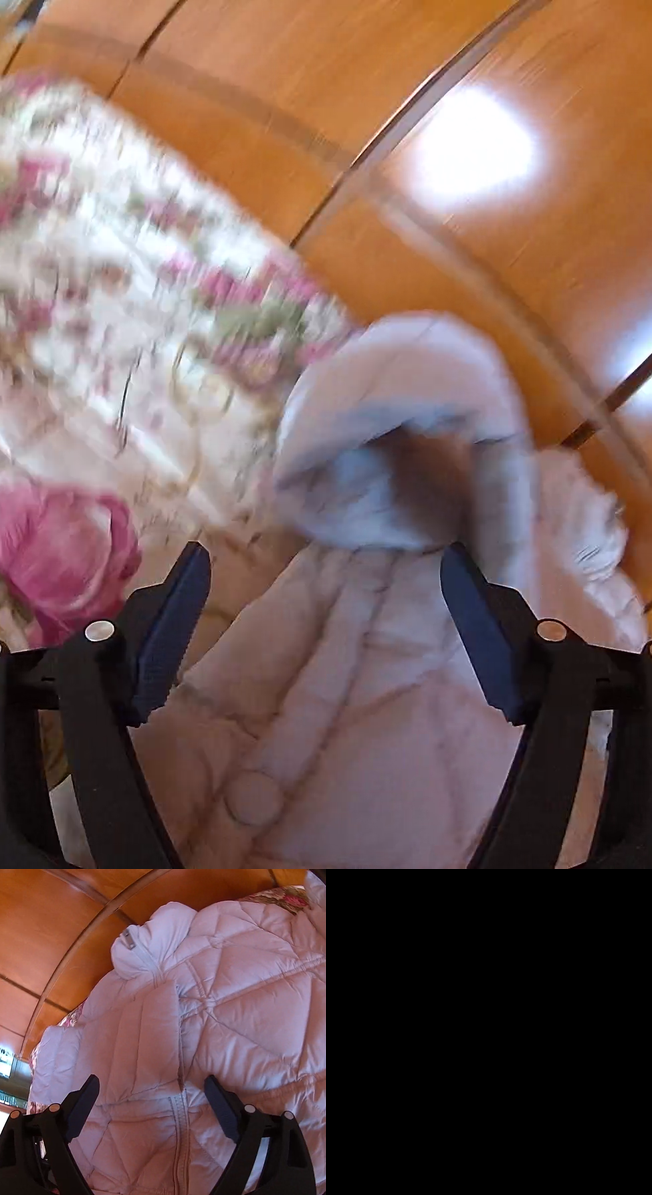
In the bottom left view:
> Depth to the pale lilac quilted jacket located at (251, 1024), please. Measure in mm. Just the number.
106
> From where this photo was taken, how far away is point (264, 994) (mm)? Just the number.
105
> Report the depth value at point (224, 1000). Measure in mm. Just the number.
128
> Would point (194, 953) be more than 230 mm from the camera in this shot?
no
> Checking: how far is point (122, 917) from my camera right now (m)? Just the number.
0.294
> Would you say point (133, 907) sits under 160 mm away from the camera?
no
